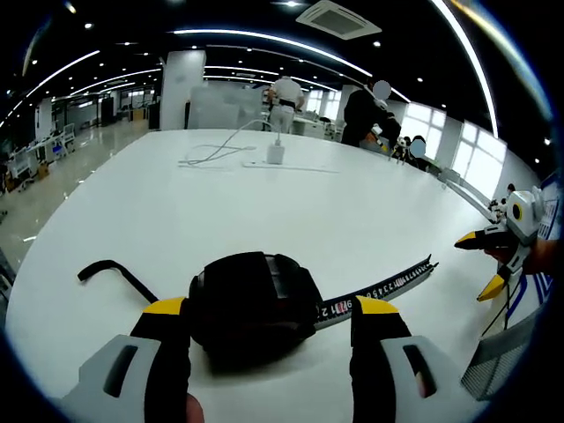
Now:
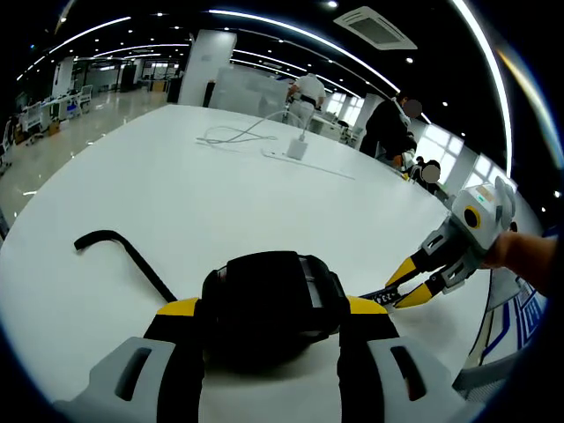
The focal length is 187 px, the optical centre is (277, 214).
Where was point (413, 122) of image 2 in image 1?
[391, 104]
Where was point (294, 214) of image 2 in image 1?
[277, 218]
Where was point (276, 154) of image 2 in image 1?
[256, 163]
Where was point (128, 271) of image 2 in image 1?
[127, 294]
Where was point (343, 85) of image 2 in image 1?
[318, 82]
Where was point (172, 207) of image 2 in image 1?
[160, 231]
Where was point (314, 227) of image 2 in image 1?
[298, 227]
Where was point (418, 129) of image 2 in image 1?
[398, 110]
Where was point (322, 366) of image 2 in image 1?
[314, 360]
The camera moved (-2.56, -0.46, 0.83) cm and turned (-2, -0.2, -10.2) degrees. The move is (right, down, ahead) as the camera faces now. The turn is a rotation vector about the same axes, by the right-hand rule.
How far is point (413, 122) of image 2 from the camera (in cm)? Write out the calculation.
Match in image 1: (391, 104)
Lens distortion: too large to triangulate
Depth by eye: about 449.6 cm
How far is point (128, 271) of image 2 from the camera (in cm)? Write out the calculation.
Match in image 1: (127, 294)
Lens distortion: too large to triangulate
Depth by eye: about 12.4 cm
